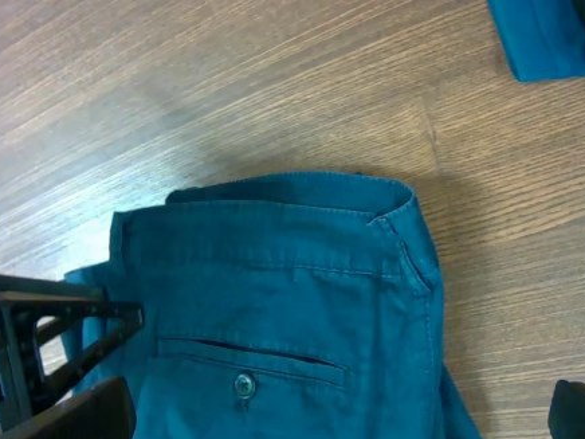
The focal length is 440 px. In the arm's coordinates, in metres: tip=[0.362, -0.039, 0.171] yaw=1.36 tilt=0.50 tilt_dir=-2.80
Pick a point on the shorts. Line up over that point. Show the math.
Shorts: pixel (289, 322)
Where the gripper would land: (428, 303)
Offset right in the picture ≈ -0.082 m
Offset up in the picture ≈ -0.014 m
Picture right, in the arm's axes = (cos(yaw), sin(yaw)) = (cos(1.36), sin(1.36)) = (0.209, 0.978)
Picture up, in the arm's axes = (-sin(yaw), cos(yaw)) = (-0.978, 0.209)
Move = offset right * picture right + offset up * picture up = -0.082 * (0.209, 0.978) + (-0.014) * (-0.978, 0.209) = (-0.003, -0.083) m
Target = tip + move = (0.362, -0.039) + (-0.003, -0.083) = (0.359, -0.122) m
Length of the move = sqrt((-0.003)^2 + (-0.083)^2) = 0.083 m
Lined up already (within 0.02 m)? 0.083 >= 0.02, so no
